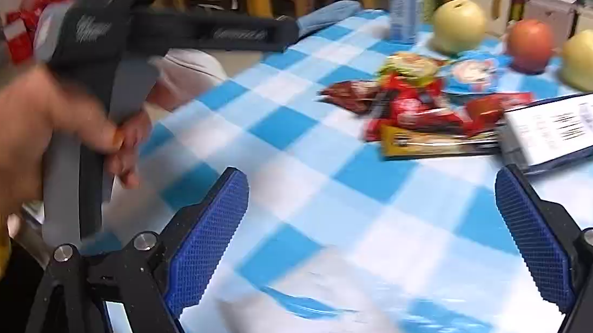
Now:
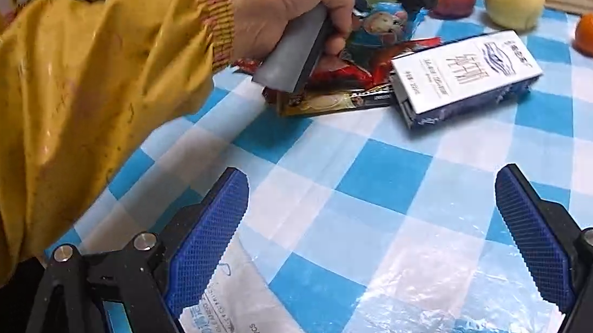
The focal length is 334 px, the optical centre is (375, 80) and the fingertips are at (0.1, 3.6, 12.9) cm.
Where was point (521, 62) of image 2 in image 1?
out of view
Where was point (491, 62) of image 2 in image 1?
[585, 122]
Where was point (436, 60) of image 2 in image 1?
[544, 116]
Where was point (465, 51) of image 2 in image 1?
[565, 110]
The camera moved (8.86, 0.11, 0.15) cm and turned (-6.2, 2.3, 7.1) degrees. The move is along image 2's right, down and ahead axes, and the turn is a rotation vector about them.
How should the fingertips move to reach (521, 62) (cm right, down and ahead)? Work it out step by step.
Match in image 1: out of view, so can't triangulate
Depth ≈ 27.8 cm
Right of the camera ≈ 13.1 cm
Down from the camera ≈ -1.6 cm
Offset = (right, down, depth) - fingertips = (13.1, -1.6, 27.8) - (0.1, 3.6, 12.9) = (13.0, -5.2, 14.9) cm
Between the fingers? no
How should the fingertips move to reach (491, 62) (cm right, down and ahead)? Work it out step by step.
Match in image 1: (585, 122)
Lens distortion: too large to triangulate
Depth ≈ 27.4 cm
Right of the camera ≈ 9.9 cm
Down from the camera ≈ -1.5 cm
Offset = (right, down, depth) - fingertips = (9.9, -1.5, 27.4) - (0.1, 3.6, 12.9) = (9.8, -5.1, 14.5) cm
Between the fingers? no
